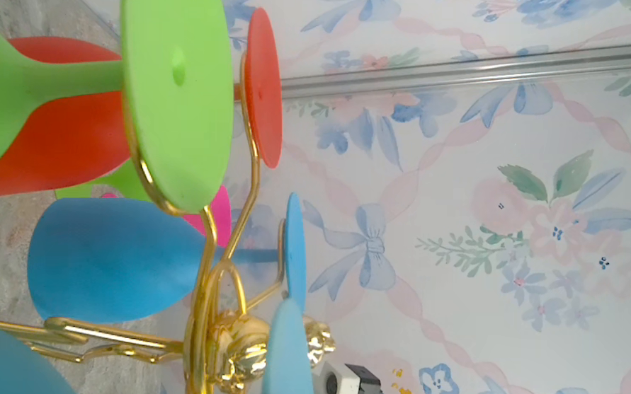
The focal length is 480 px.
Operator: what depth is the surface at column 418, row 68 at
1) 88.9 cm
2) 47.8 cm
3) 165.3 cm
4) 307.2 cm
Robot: 1
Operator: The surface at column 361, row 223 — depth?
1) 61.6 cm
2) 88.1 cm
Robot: 2
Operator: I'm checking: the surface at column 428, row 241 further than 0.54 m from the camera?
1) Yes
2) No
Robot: 1
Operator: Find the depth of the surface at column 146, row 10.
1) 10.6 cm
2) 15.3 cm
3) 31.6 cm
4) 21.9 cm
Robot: 1
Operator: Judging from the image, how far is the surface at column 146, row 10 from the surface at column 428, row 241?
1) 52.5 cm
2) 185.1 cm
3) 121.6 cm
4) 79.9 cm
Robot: 4
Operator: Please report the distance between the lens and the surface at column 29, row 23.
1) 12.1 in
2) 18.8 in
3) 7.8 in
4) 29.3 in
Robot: 2
